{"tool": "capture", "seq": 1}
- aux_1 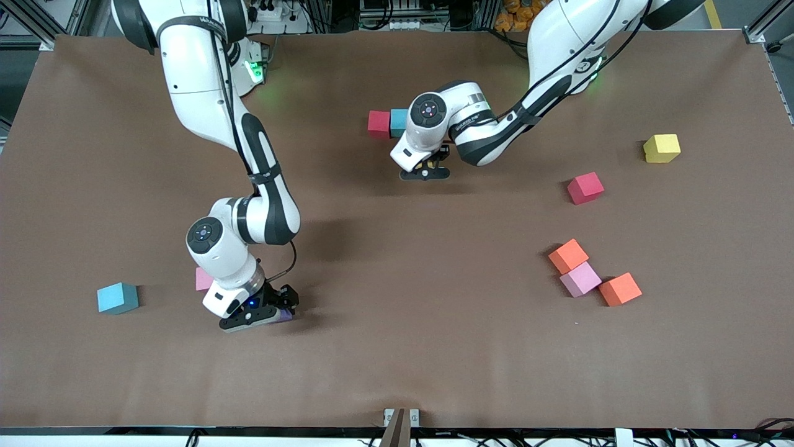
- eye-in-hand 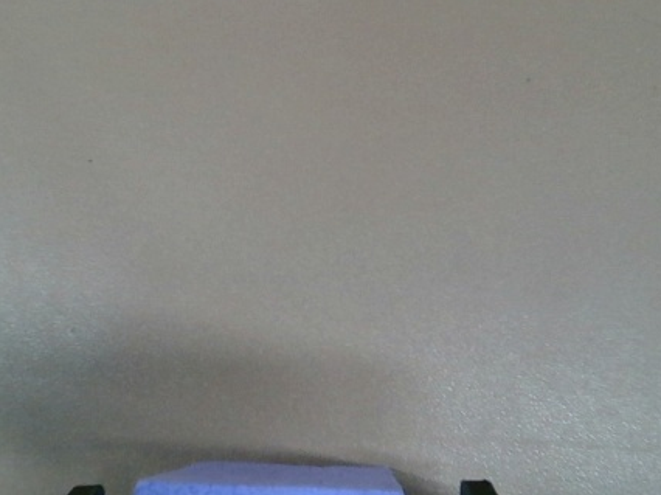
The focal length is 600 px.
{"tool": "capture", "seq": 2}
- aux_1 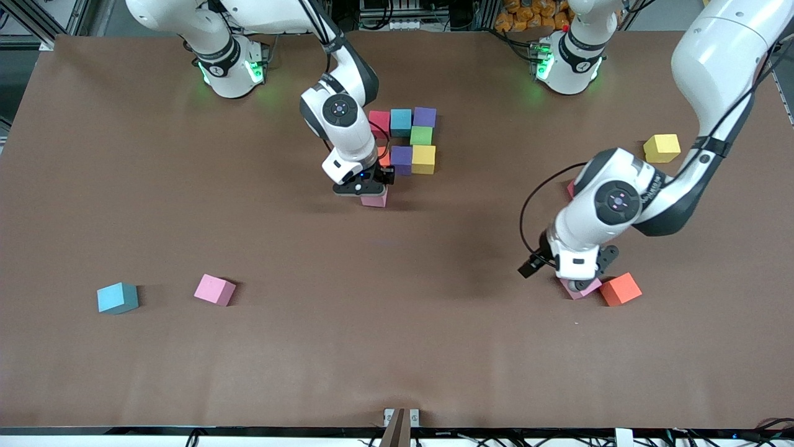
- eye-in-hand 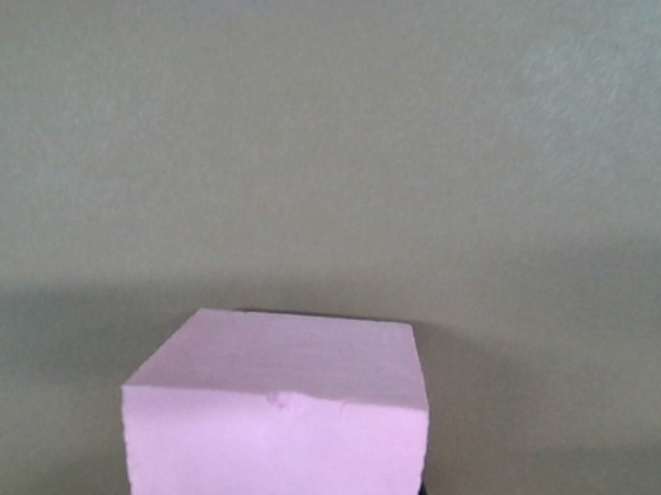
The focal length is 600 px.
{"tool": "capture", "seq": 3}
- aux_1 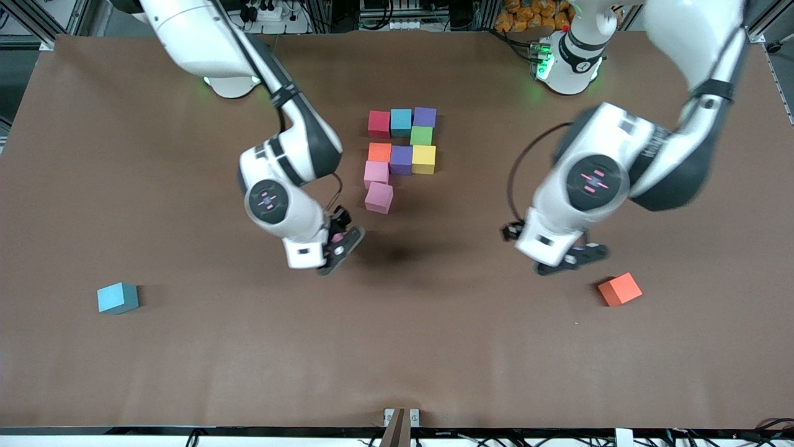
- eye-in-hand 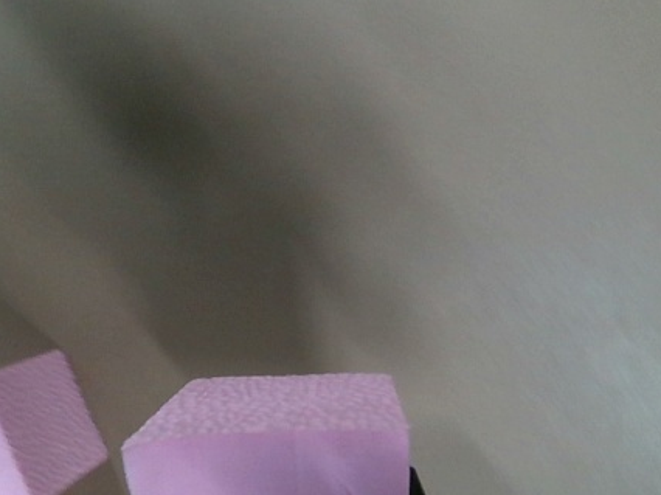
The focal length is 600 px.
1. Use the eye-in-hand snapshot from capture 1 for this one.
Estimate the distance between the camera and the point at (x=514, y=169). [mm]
206 mm
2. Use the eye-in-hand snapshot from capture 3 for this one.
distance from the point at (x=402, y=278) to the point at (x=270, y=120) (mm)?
93 mm
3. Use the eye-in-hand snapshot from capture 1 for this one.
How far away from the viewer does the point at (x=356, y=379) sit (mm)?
190 mm
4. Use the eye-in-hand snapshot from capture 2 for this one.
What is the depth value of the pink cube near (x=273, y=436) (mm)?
113 mm
